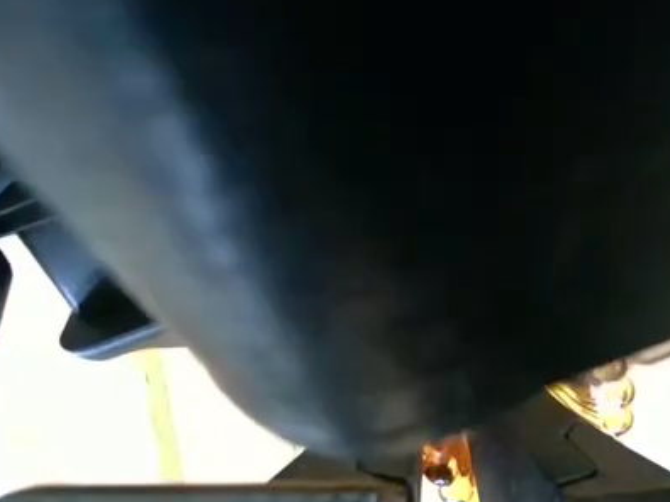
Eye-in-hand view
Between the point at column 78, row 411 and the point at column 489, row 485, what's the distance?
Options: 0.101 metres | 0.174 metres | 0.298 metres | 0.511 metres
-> 0.298 metres
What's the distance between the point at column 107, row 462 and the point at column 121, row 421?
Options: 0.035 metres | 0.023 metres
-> 0.023 metres
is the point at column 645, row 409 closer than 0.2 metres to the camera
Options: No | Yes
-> No
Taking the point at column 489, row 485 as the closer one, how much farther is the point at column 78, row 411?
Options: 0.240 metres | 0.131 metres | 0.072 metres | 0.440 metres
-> 0.240 metres
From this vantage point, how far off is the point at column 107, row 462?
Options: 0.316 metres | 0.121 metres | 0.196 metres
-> 0.316 metres
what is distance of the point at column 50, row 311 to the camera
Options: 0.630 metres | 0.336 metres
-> 0.336 metres
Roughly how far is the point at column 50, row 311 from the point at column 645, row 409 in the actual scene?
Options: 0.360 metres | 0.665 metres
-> 0.360 metres
